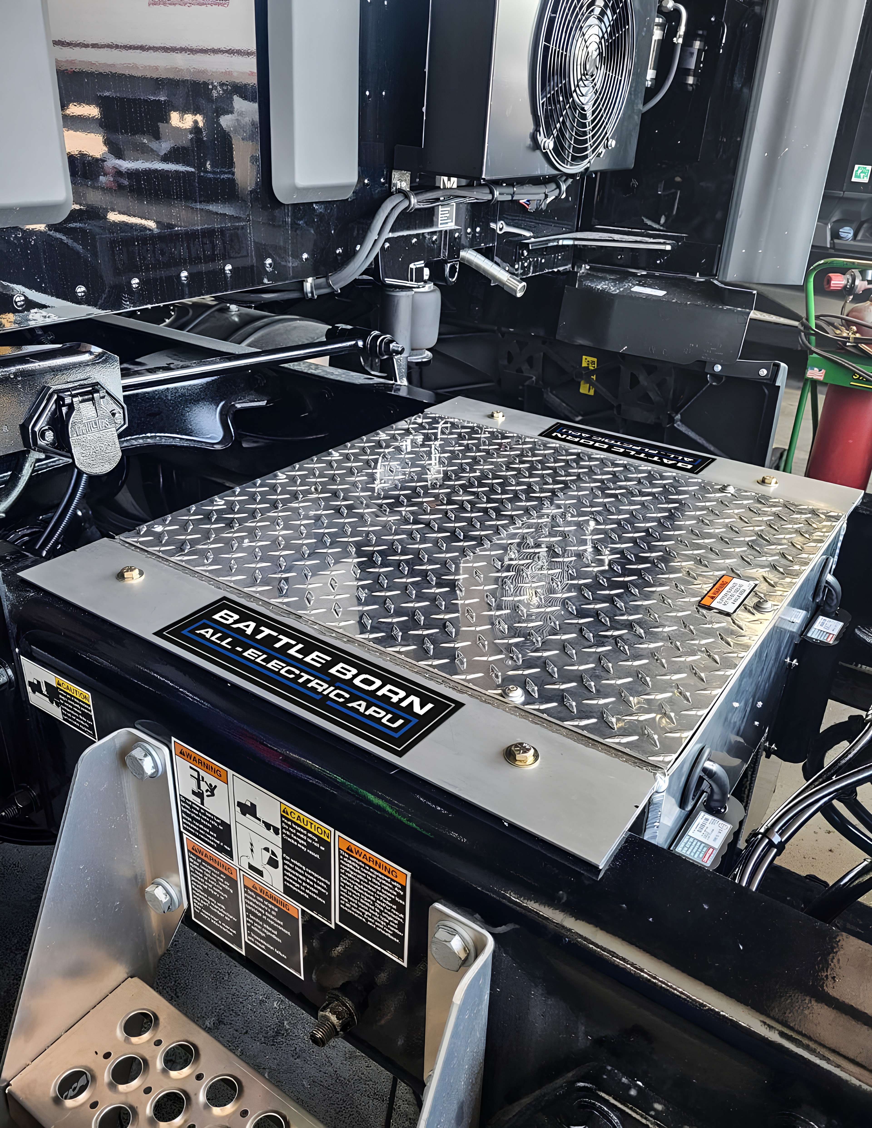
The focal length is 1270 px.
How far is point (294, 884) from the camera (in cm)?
116.2
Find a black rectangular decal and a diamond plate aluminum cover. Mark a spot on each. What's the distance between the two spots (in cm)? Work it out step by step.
Black rectangular decal: pixel (314, 674), depth: about 117.7 cm
Diamond plate aluminum cover: pixel (512, 571), depth: about 135.9 cm
Gap in the image plane: about 21.6 cm
Depth gap = 135.9 - 117.7 = 18.2 cm
Total distance = sqrt(gap in the image plane^2 + depth gap^2) = sqrt(21.6^2 + 18.2^2) = 28.2 cm
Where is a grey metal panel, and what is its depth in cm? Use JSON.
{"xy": [447, 757], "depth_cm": 108.8}
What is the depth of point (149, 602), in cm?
127.1
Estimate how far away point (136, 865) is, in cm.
126.6
